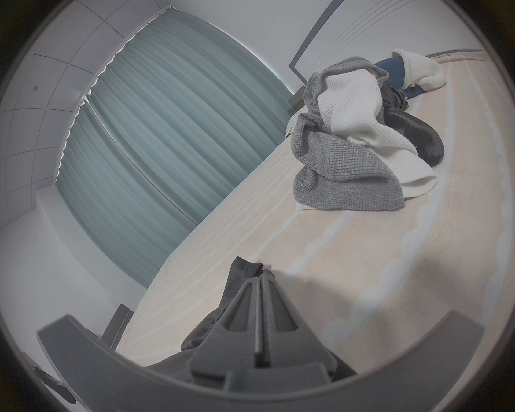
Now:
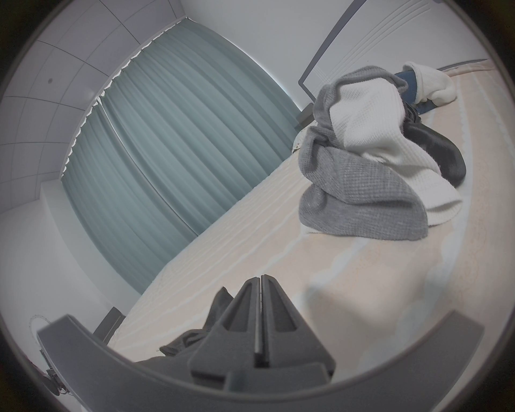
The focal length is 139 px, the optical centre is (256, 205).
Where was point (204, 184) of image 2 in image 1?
[200, 173]
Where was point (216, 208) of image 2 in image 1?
[214, 197]
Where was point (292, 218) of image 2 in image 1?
[288, 198]
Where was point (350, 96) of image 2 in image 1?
[335, 86]
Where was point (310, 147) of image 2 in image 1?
[301, 132]
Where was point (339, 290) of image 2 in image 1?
[330, 254]
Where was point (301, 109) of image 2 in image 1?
[293, 93]
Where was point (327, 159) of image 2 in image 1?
[316, 143]
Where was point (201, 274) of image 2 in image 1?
[206, 258]
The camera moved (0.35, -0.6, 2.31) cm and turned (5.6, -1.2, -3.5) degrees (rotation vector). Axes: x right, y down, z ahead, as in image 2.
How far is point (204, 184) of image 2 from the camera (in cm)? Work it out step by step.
Match in image 1: (200, 173)
Lens distortion: small
Corrected for the turn = (200, 173) rotated by (-5.6, 1.2, 3.5) degrees = (206, 184)
Shift in x = 206 - 204 = 2 px, too small to triangulate
Estimated depth ≈ 133.2 cm
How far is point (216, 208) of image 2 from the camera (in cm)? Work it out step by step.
Match in image 1: (214, 197)
Lens distortion: small
Corrected for the turn = (214, 197) rotated by (-5.6, 1.2, 3.5) degrees = (217, 208)
Shift in x = 217 - 216 = 1 px, too small to triangulate
Estimated depth ≈ 138.1 cm
